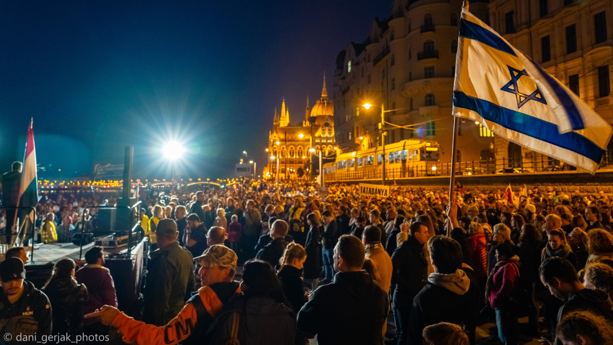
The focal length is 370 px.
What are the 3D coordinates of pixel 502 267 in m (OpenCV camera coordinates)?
(2.57, 1.24, 4.83)

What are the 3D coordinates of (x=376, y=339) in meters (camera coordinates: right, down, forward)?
(0.58, 1.36, 3.01)

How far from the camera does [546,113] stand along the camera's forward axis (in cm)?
479

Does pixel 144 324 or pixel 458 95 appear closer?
pixel 144 324

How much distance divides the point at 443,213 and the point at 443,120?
33275mm

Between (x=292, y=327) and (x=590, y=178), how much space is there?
19.7 metres

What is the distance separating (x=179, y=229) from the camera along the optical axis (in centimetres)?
860

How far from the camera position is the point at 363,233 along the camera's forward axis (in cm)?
489

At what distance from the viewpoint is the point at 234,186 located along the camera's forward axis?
33906mm

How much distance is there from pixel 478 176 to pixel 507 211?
14087mm

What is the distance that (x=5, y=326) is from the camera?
3.28m

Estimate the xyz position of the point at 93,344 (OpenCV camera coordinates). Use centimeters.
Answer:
(-240, 193, 416)

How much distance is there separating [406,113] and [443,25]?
10.2 m

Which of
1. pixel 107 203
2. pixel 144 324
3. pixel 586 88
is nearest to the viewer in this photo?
pixel 144 324

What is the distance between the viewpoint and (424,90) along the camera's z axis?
4103 centimetres

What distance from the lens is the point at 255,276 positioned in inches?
103

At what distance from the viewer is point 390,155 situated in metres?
32.4

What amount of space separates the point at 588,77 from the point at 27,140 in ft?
100

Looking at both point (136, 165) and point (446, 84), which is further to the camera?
point (136, 165)

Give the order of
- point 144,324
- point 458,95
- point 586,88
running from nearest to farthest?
1. point 144,324
2. point 458,95
3. point 586,88

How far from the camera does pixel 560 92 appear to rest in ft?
15.9

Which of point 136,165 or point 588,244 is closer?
point 588,244

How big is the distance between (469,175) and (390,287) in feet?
66.2
